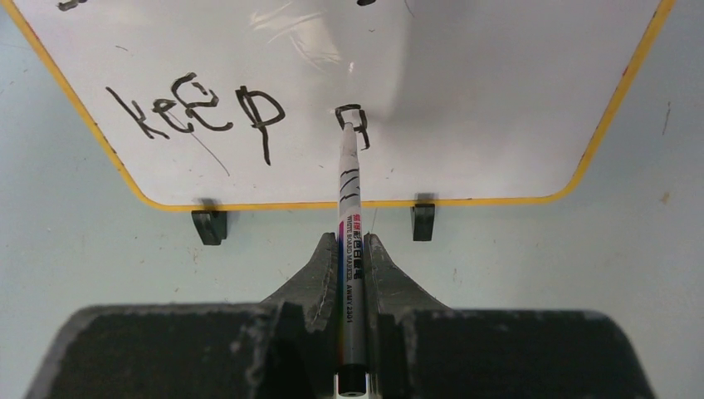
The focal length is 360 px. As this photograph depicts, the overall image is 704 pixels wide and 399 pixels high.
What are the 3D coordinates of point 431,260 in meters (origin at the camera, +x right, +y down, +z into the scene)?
(0.055, 0.043, 0.259)

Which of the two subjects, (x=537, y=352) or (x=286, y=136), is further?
(x=286, y=136)

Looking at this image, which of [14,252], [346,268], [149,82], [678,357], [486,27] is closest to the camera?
[346,268]

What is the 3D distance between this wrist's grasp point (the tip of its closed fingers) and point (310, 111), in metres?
0.077

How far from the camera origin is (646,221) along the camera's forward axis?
0.822 ft

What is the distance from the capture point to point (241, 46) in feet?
0.533

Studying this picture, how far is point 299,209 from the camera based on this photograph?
0.878ft

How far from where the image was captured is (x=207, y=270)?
0.887ft

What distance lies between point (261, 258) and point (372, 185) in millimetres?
107

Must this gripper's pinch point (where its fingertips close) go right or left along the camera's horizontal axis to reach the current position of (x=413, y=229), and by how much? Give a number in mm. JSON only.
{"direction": "right", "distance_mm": 39}

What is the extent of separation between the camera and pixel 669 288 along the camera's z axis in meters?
0.247

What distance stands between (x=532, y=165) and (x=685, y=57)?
0.168m

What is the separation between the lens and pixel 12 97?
29.0 centimetres

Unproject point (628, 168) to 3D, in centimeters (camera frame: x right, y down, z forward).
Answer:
(19.6, -2.4, 25.3)

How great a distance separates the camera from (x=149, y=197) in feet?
0.789

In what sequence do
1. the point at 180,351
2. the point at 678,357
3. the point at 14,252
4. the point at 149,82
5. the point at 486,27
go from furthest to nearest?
the point at 14,252 → the point at 678,357 → the point at 149,82 → the point at 486,27 → the point at 180,351

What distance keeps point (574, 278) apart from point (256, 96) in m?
0.243

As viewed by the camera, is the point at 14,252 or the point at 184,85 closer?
the point at 184,85

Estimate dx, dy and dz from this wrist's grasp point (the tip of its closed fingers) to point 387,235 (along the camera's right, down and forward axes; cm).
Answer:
(2.4, 0.8, 11.3)

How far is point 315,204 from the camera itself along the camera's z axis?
0.238m

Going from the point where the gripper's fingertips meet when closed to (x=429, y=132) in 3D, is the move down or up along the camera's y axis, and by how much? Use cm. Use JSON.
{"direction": "up", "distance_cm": 5.4}

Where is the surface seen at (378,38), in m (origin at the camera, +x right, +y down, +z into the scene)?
(0.011, -0.071, 0.156)

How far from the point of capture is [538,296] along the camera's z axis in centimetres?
25.3

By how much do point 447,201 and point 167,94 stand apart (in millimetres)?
172

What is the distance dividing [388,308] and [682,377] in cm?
29.6

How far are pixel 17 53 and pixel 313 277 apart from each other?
360 mm

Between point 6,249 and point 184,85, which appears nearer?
point 184,85
